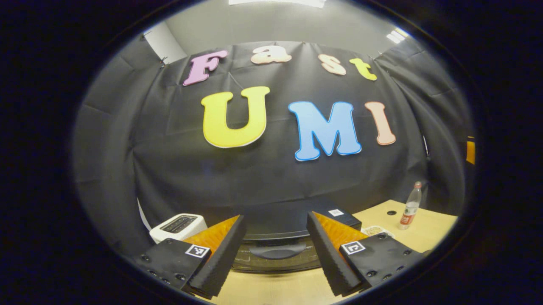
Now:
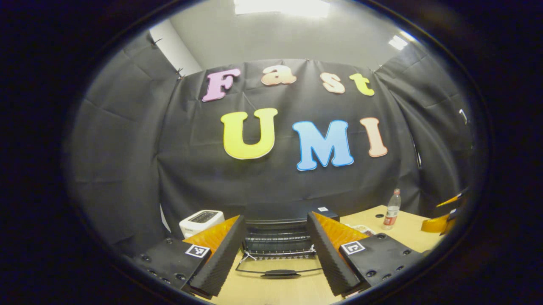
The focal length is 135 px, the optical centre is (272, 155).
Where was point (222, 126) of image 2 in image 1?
[202, 110]
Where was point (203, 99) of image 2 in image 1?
[184, 83]
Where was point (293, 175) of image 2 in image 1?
[291, 167]
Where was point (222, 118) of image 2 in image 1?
[203, 101]
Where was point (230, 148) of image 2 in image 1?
[211, 135]
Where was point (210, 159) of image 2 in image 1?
[189, 150]
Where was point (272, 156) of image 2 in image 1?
[263, 143]
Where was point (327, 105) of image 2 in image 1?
[328, 86]
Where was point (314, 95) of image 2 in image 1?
[313, 75]
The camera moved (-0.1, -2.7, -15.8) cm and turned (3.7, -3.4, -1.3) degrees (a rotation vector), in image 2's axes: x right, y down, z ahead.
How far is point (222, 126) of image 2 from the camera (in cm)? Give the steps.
Match in image 1: (202, 110)
Lens distortion: too large to triangulate
Estimated depth ~ 79.0 cm
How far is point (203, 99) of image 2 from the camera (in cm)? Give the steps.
Match in image 1: (184, 83)
Lens distortion: too large to triangulate
Estimated depth ~ 88.2 cm
